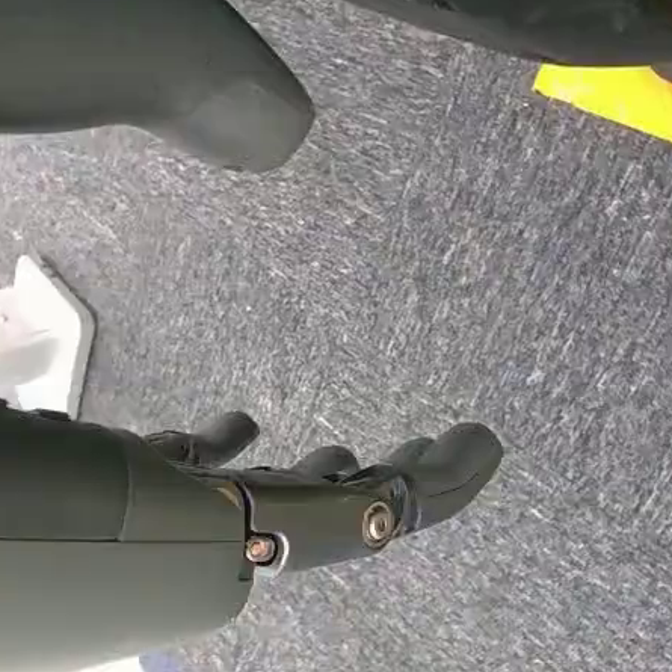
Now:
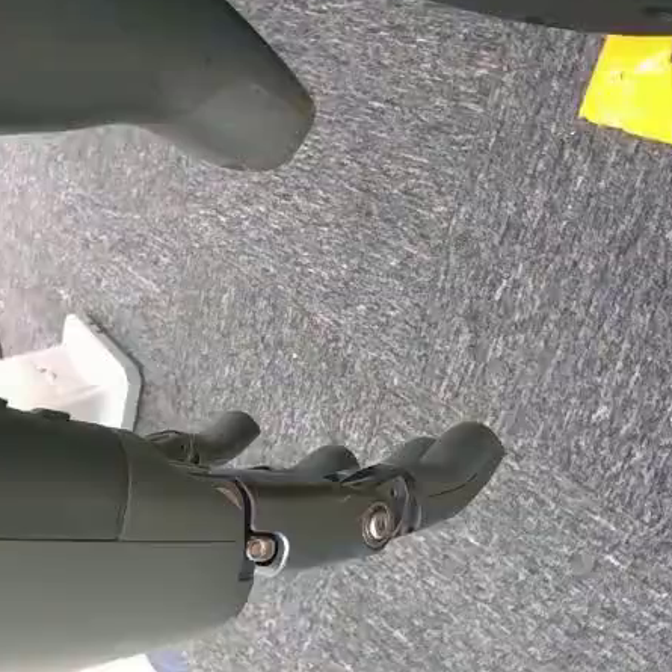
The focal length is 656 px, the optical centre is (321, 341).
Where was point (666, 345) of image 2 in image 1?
[598, 315]
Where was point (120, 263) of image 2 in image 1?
[75, 207]
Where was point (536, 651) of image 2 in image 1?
[463, 596]
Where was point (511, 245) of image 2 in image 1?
[461, 211]
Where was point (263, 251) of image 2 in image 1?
[221, 203]
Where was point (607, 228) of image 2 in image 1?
[552, 200]
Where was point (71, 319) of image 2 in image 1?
[24, 261]
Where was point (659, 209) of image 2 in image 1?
[600, 184]
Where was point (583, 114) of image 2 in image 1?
[537, 86]
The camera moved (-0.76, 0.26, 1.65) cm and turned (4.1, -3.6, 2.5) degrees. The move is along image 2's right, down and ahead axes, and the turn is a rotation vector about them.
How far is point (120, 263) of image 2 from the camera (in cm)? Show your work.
Match in image 1: (75, 207)
Lens distortion: small
With the camera's turn undone = (75, 207) rotated by (-4.1, 3.6, -2.5) degrees = (119, 267)
Shift in y = 267 - 263 = 4 px, too small to triangulate
Estimated depth ≈ 113.3 cm
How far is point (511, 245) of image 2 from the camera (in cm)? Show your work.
Match in image 1: (461, 211)
Lens distortion: small
With the camera's turn undone = (461, 211) rotated by (-4.1, 3.6, -2.5) degrees = (498, 251)
Shift in x = 498 - 511 = -13 px
Pixels from centre = 498 - 321 = 177 px
Depth = (focal length * move right - pixels from centre * move ahead) / shift = (656 * (-0.76) - 177 * 1.65) / (-13) = (-498.56 - 292.05) / (-13) = -790.61 / (-13) = 60.8 cm
